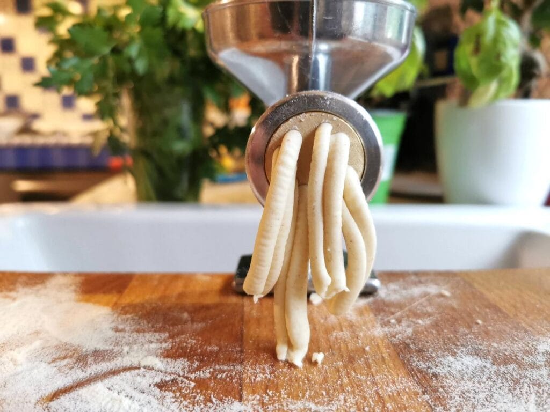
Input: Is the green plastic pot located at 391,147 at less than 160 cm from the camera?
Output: yes
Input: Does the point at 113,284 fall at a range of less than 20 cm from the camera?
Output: no
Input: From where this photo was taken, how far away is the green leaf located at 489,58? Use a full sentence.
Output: In camera coordinates, the green leaf located at 489,58 has a depth of 57.1 cm.
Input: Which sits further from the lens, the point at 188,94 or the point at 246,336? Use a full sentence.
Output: Comparing the point at 246,336 with the point at 188,94, the object at greater depth is the point at 188,94.
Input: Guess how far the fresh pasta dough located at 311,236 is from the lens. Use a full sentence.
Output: The range from the camera to the fresh pasta dough located at 311,236 is 37.1 cm.
